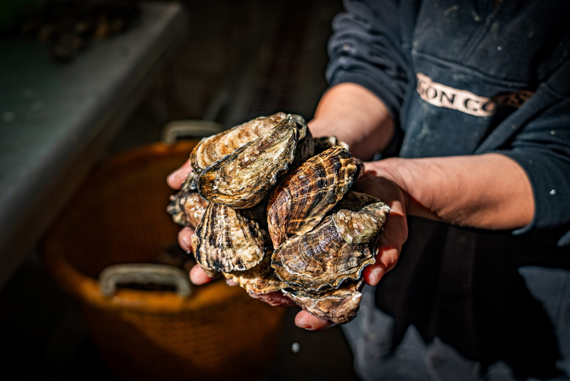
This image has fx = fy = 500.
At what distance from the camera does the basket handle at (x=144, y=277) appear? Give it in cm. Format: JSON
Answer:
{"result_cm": 64.1}
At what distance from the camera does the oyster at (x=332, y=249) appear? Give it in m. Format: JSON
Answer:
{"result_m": 0.425}
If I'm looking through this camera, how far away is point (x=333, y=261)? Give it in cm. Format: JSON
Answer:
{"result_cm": 42.7}
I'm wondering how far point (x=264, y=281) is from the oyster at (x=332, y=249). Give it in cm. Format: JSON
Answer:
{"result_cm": 7.5}
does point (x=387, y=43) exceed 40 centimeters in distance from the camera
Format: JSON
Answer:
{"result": true}
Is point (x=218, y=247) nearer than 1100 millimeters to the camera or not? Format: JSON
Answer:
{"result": true}
